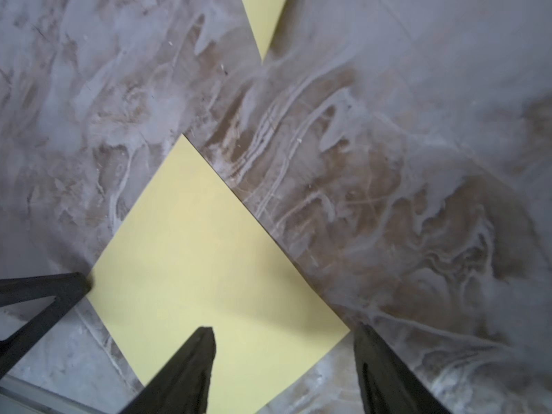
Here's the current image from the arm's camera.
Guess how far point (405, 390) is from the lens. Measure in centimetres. 6.2 centimetres
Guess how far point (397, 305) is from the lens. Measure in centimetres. 11.1 centimetres
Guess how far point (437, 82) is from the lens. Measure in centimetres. 10.0 centimetres
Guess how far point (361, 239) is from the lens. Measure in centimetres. 11.5 centimetres
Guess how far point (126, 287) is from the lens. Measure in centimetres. 17.1 centimetres
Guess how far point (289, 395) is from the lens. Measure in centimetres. 13.4 centimetres
